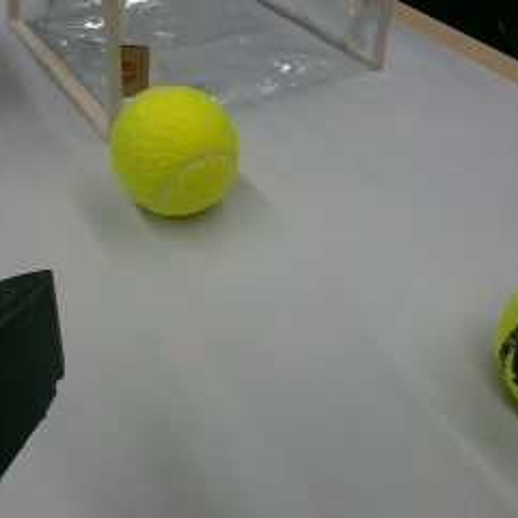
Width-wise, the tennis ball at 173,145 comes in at 0.063 m.
